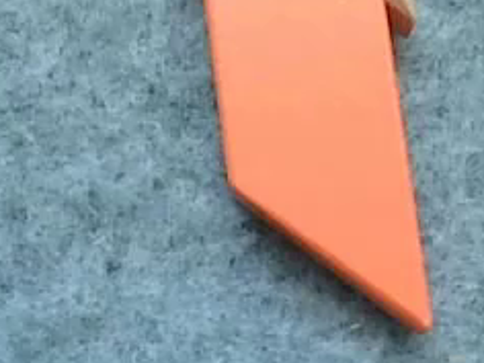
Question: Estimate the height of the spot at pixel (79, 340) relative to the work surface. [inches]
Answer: It's 0.0 in up.

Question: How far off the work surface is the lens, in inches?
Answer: The camera is at 5.3 in.

